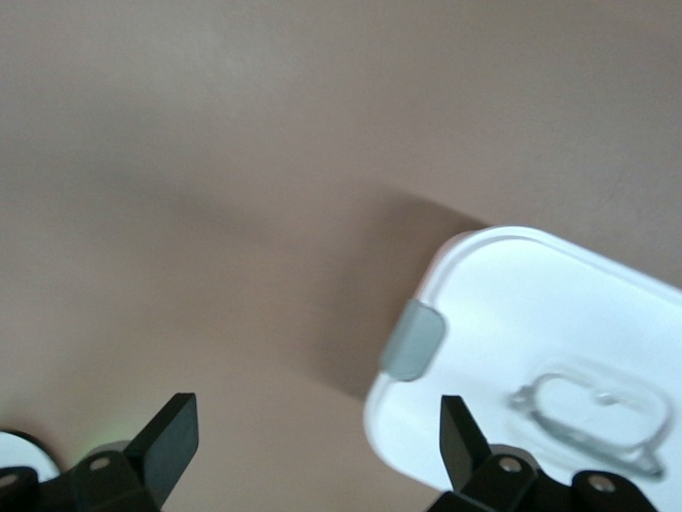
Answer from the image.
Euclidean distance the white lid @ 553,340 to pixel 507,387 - 5 centimeters
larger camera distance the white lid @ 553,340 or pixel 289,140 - pixel 289,140
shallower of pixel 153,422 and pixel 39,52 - pixel 153,422
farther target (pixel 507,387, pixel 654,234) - pixel 654,234
